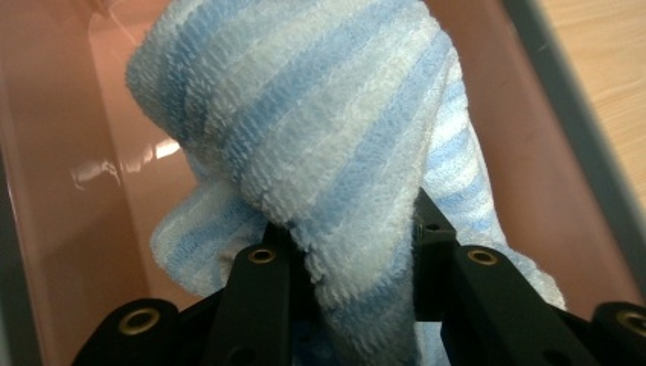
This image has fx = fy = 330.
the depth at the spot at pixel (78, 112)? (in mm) about 151 mm
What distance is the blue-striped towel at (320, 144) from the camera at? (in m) about 0.076 m
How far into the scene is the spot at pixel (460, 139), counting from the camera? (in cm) about 11.3 cm
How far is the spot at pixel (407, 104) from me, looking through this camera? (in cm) about 8.5 cm
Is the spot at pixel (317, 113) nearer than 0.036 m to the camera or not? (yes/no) no
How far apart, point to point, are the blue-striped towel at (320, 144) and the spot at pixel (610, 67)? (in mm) about 307 mm
